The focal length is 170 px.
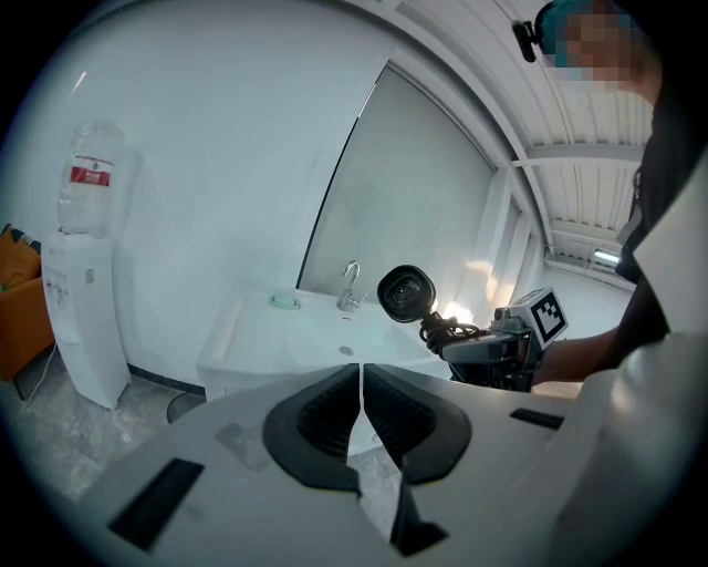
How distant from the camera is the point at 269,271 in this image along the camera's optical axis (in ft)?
2.311

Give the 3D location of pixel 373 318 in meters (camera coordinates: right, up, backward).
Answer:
(0.095, -0.192, -0.881)

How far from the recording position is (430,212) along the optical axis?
1.150 metres

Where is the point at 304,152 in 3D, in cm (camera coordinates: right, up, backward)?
(-22.3, 57.2, -60.6)

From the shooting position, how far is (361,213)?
0.938 m

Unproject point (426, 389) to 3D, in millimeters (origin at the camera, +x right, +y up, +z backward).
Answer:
(32, -48, -65)

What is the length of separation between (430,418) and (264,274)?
2.588 ft

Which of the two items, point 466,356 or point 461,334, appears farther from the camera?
point 461,334

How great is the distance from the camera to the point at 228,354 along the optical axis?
0.308 m

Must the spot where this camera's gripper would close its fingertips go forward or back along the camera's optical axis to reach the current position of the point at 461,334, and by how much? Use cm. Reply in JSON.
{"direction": "forward", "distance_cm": 8.8}

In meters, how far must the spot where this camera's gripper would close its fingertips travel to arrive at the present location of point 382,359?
0.749

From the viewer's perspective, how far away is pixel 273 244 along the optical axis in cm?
67.9

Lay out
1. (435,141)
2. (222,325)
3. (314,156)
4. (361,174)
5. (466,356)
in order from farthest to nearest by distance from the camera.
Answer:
1. (435,141)
2. (361,174)
3. (314,156)
4. (222,325)
5. (466,356)

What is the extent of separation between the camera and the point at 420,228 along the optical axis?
115.2cm

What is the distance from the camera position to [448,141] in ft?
3.378

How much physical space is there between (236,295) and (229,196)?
40.7 cm

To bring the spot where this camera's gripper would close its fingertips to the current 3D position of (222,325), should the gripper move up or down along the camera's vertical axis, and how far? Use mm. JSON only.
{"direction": "down", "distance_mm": 64}

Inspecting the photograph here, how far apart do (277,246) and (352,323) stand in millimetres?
508

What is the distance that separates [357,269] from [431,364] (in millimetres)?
525

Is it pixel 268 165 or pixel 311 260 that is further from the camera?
pixel 311 260

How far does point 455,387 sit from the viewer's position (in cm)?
6.4

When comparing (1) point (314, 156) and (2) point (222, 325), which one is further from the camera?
(1) point (314, 156)

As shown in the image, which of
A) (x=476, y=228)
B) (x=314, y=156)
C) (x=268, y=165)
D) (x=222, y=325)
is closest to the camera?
(x=222, y=325)

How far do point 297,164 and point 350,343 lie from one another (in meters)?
0.876

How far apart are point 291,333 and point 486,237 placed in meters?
1.919

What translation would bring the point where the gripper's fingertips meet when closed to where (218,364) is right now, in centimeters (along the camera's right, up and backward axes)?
(-28.8, -11.5, -15.4)

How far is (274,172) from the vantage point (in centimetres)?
58.9
